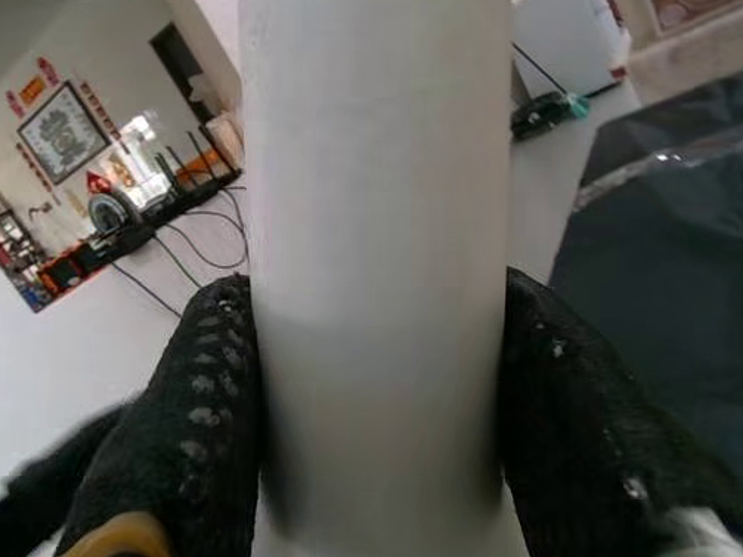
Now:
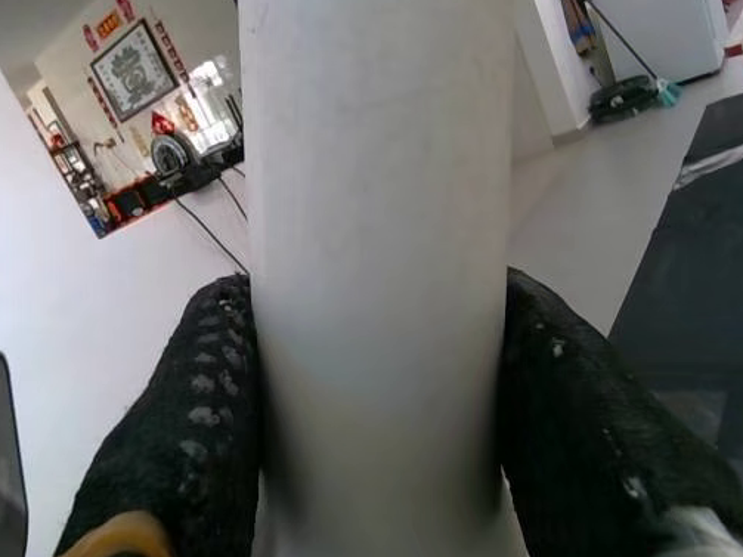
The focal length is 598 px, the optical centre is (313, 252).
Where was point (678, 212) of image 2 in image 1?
[577, 234]
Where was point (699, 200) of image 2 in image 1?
[593, 222]
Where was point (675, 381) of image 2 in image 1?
hidden
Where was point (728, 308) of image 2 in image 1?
[620, 327]
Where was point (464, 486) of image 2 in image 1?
on the gripper
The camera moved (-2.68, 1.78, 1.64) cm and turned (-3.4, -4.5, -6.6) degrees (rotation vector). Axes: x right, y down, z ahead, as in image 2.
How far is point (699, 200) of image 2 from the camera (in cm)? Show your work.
In image 1: (593, 222)
Lens distortion: small
Corrected for the turn = (593, 222) rotated by (3.4, 4.5, 6.6) degrees = (657, 221)
Shift in x = 657 − 699 = -42 px
Pixels from centre = 657 − 313 = 344 px
Depth = (focal length × move right − pixels from centre × move ahead) ÷ shift = (598 × (-2.68) − 344 × 1.64) ÷ (-42) = (-1602.64 − 564.16) ÷ (-42) = -2166.8 ÷ (-42) = 51.6 cm
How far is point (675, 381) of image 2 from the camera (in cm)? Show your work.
In image 1: hidden, so can't triangulate
Depth ≈ 32.7 cm
